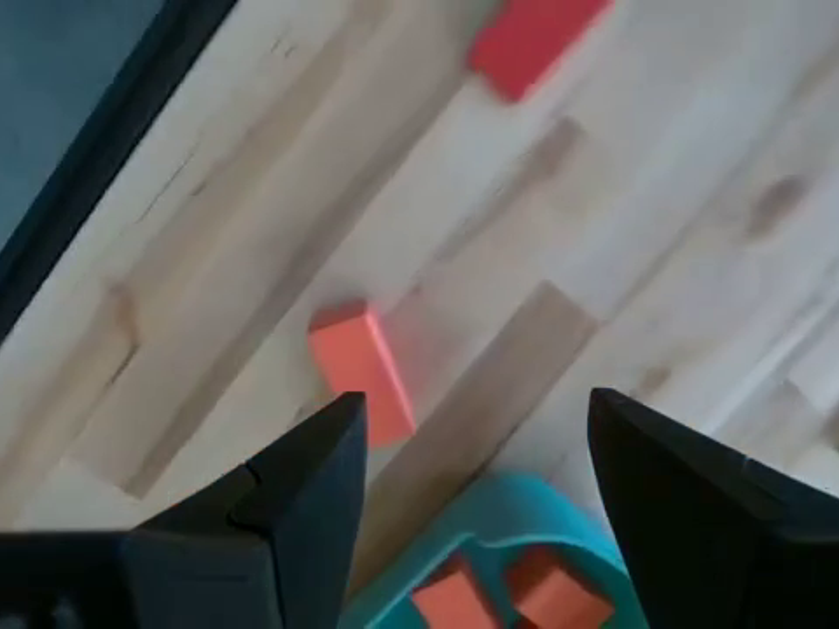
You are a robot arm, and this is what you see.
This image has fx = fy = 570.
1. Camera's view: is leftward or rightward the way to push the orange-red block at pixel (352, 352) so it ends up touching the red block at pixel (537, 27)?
rightward
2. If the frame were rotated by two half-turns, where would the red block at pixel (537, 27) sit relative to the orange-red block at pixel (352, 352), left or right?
right
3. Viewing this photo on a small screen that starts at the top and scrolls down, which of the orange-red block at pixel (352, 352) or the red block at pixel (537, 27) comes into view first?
the red block
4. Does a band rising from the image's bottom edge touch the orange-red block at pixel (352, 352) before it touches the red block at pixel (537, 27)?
yes
